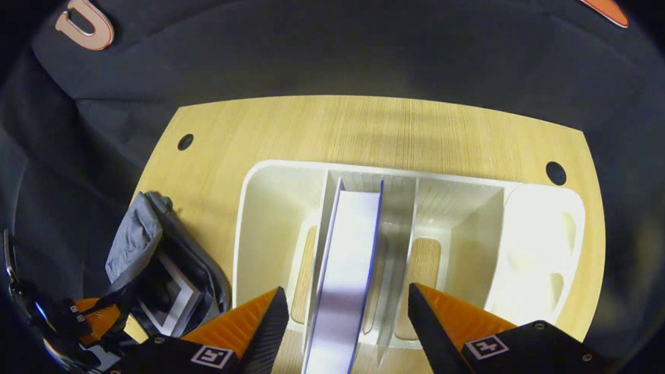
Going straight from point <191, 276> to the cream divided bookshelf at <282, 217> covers 242 millimeters.
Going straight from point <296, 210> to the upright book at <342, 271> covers 216 millimeters.
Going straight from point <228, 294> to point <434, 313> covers 365 millimeters.
